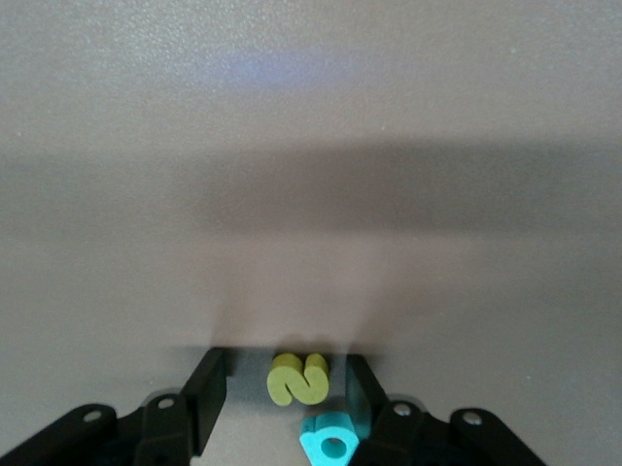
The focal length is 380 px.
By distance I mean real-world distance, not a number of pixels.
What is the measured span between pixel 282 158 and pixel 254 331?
0.230ft

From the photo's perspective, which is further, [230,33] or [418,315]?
[418,315]

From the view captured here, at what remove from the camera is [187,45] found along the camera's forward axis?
119 mm

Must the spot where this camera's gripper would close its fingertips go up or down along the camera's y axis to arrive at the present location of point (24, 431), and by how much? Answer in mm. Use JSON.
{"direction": "down", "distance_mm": 34}

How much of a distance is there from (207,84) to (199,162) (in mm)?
26

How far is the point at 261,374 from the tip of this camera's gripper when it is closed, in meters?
0.012

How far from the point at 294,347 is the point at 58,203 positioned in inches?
4.15

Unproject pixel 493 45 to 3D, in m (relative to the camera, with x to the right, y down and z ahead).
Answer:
(0.055, -0.058, 0.113)

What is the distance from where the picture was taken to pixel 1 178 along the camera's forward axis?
5.40 inches

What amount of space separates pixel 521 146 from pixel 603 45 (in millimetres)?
35

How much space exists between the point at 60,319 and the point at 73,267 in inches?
1.05

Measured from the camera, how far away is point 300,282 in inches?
5.62

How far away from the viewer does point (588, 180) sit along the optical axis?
12.4 centimetres

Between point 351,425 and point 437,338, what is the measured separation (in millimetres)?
52

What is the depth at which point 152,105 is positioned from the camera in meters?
0.125

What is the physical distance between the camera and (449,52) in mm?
115

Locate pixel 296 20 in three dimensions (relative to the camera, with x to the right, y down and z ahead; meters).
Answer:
(-0.005, -0.066, 0.115)

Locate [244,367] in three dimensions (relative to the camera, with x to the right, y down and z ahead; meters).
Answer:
(-0.029, 0.056, 0.157)

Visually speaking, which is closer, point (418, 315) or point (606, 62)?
point (606, 62)

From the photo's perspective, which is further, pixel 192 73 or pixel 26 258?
pixel 26 258

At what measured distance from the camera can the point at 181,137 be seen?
0.128 m

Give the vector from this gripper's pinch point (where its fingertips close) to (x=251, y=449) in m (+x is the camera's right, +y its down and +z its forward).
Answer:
(-0.018, 0.039, 0.008)

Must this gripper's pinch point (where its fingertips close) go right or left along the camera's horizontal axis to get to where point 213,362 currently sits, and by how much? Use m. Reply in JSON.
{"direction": "left", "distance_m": 0.028}

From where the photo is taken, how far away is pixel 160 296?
14.9 cm

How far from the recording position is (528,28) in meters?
0.111
